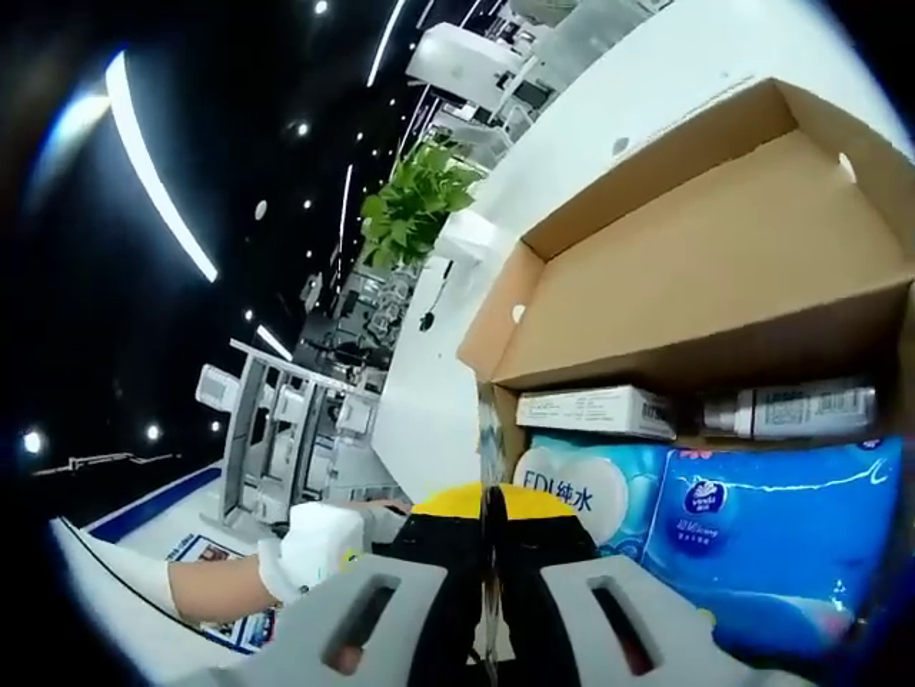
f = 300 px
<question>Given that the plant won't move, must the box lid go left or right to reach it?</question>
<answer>Left.</answer>
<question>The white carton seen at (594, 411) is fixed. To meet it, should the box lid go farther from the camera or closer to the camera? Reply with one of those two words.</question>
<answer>Farther.</answer>
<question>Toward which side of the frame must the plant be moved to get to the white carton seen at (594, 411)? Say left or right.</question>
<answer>Right.</answer>
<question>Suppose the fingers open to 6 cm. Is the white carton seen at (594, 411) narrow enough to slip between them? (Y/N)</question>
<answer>Y.</answer>
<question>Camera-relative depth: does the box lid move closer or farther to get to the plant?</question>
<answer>Farther.</answer>
